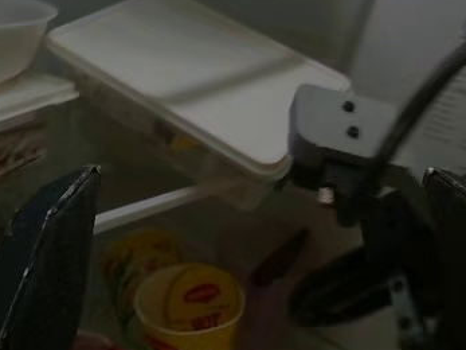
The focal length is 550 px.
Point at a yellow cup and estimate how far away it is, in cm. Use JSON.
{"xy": [190, 307], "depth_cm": 46.2}
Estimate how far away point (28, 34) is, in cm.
36.5
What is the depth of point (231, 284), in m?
0.452
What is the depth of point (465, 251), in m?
0.090
